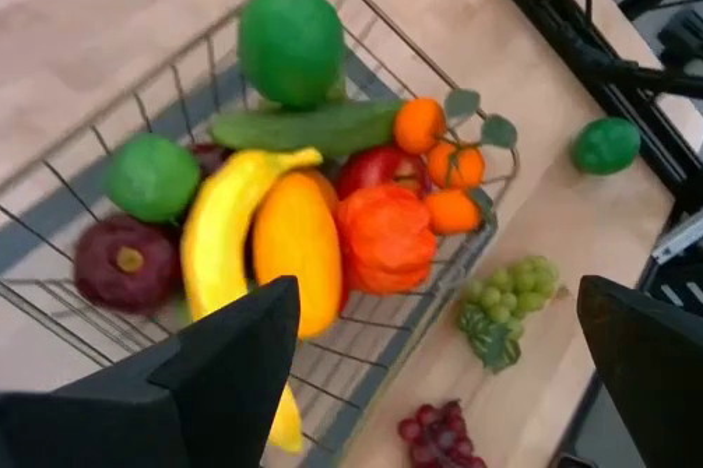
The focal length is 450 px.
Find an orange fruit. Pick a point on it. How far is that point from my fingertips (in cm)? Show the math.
Where the fingertips would meet: at (438, 300), depth ≈ 11.0 cm
Orange fruit: at (418, 127), depth ≈ 33.8 cm
Ahead = object depth - fingertip depth = 33.8 - 11.0 = 22.8 cm
Right of the fingertips ≈ 0.7 cm
Down from the fingertips ≈ -8.8 cm
Distance = sqrt(ahead^2 + right^2 + down^2) = sqrt(22.8^2 + 0.7^2 + (-8.8)^2) = 24.4 cm
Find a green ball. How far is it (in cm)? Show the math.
Position in the image: (291, 48)
Edges: (239, 42), (344, 48)
Size in the image = sqrt((344 - 239)^2 + (48 - 42)^2) = 105 px
True size ≈ 6.3 cm
Depth = focal length * true size / size in the image = 450 * 6.3 / 105 = 27.0 cm
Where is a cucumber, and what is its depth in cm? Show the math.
Position in the image: (344, 127)
Edges: (214, 139), (391, 125)
Size in the image = sqrt((391 - 214)^2 + (139 - 125)^2) = 178 px
True size ≈ 13.0 cm
Depth = focal length * true size / size in the image = 450 * 13.0 / 178 = 32.9 cm
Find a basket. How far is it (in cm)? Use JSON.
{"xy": [21, 225], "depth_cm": 30.9}
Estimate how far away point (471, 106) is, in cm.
33.5
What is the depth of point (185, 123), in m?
0.372
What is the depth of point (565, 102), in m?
0.587
